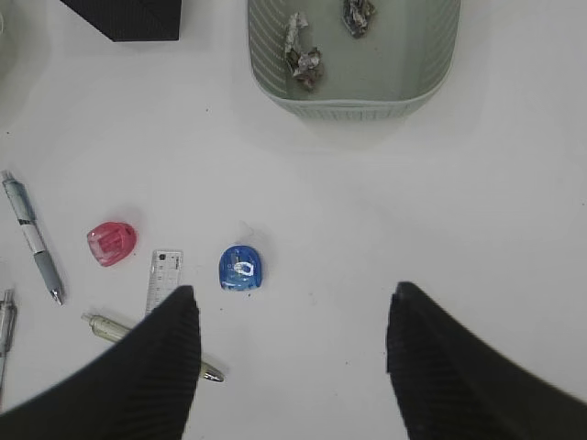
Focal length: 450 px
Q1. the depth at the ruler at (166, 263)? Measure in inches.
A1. 16.9

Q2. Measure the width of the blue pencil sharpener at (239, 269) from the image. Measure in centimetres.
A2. 3.7

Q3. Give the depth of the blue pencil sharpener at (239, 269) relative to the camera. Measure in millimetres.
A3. 401

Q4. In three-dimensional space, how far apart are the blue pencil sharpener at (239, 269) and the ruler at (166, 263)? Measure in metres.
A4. 0.079

